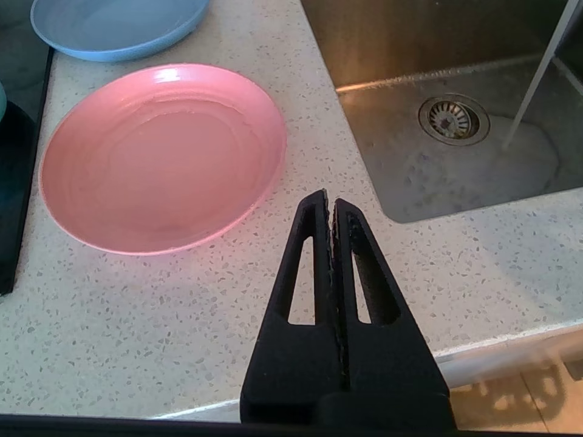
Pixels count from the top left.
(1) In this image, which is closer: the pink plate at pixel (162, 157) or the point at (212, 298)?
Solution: Pretty sure it's the point at (212, 298).
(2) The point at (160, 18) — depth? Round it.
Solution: I'd estimate 47 centimetres.
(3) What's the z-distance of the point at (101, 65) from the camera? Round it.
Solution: 44 centimetres.
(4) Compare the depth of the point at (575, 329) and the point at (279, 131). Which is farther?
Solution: It's the point at (279, 131).
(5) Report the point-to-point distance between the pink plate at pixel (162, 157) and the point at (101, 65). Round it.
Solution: Close to 16 centimetres.
